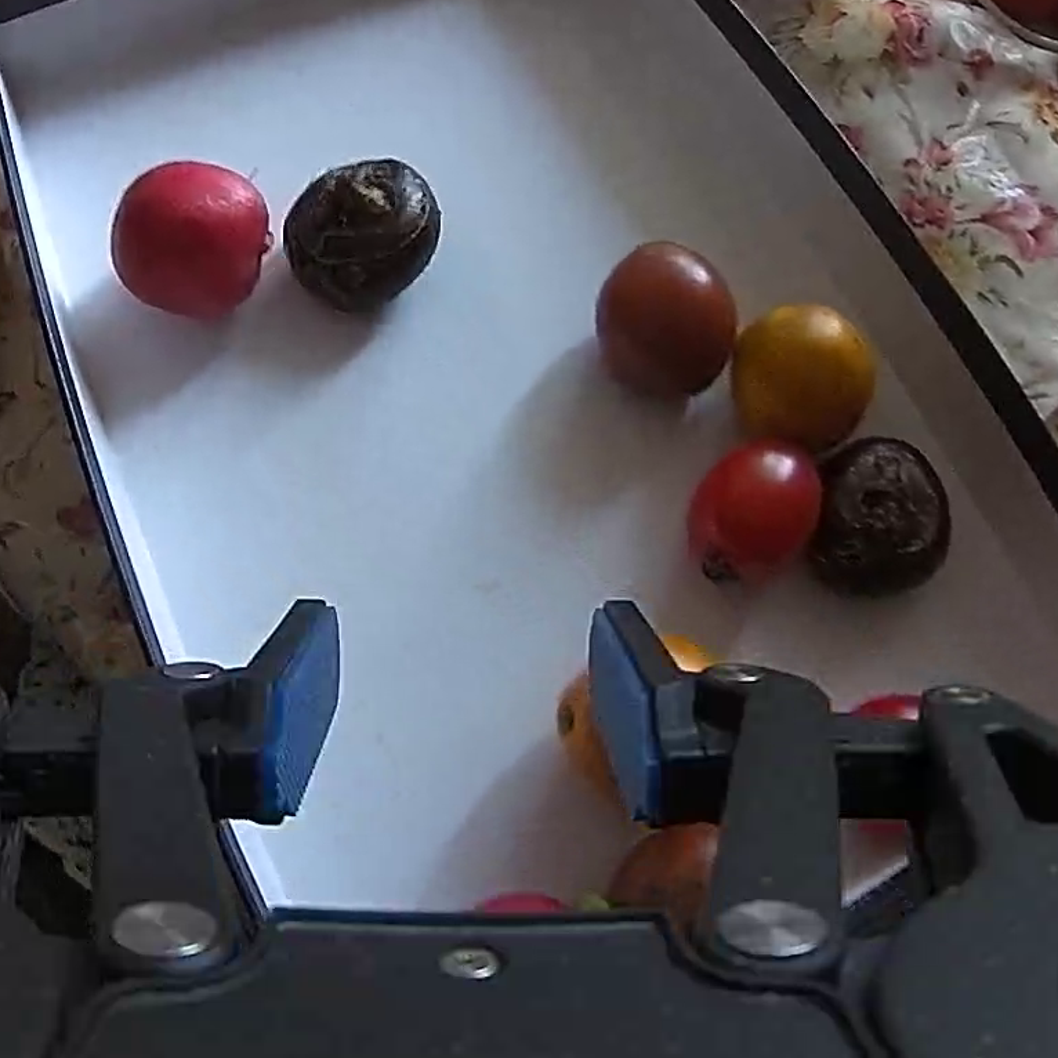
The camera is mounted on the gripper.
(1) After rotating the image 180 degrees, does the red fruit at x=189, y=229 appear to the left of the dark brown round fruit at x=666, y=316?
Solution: no
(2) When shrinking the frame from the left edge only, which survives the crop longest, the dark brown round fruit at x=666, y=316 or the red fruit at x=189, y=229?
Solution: the dark brown round fruit
